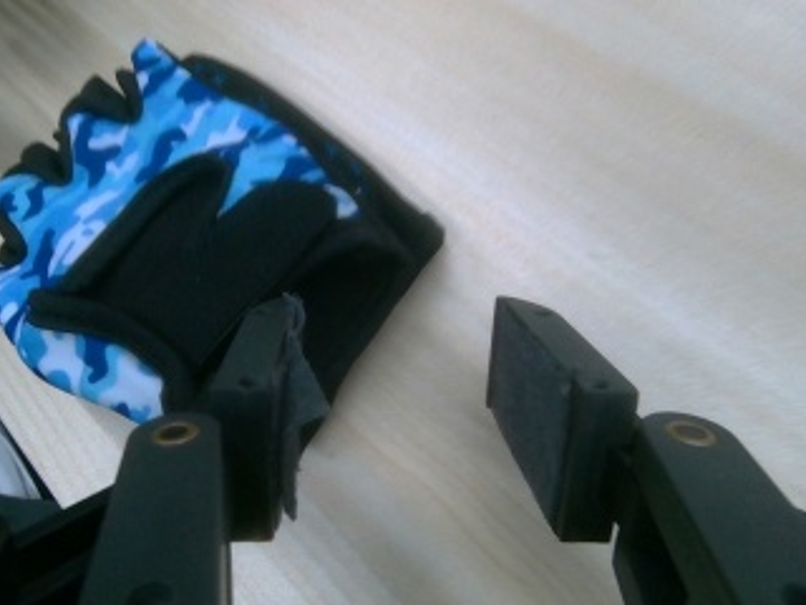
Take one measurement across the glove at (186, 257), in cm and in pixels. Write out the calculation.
Physical size ≈ 8.5 cm
Opposite edges: (72, 393), (291, 133)
Size in pixels = √((291 − 72)² + (393 − 133)²) = 340 px
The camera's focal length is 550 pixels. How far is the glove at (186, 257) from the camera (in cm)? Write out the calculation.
Depth = focal length × physical size ÷ size in pixels = 550 × 8.5 ÷ 340 = 13.8 cm
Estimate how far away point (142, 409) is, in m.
0.11
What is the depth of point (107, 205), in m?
0.15
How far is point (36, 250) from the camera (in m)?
0.15
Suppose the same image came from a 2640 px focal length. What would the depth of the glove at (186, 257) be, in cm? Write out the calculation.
Depth = focal length × physical size ÷ size in pixels = 2640 × 8.5 ÷ 340 = 66.0 cm
